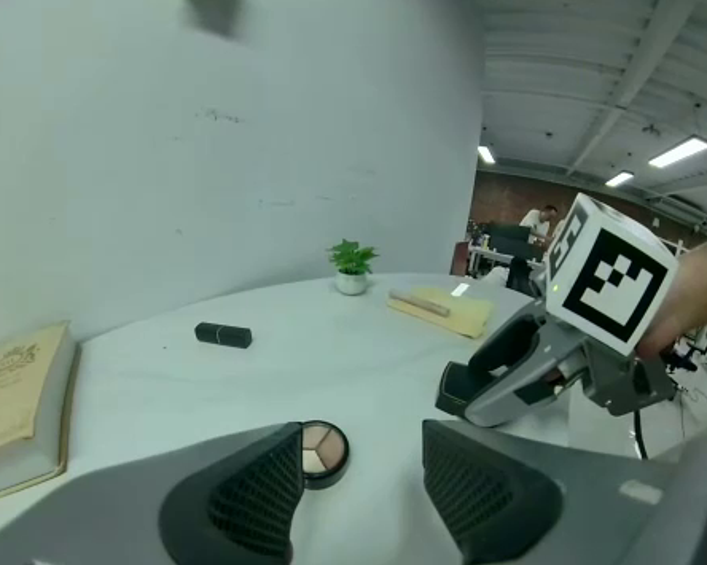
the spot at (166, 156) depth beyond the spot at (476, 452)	0.24 metres
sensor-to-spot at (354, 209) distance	0.68 metres
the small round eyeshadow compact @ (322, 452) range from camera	0.14 metres
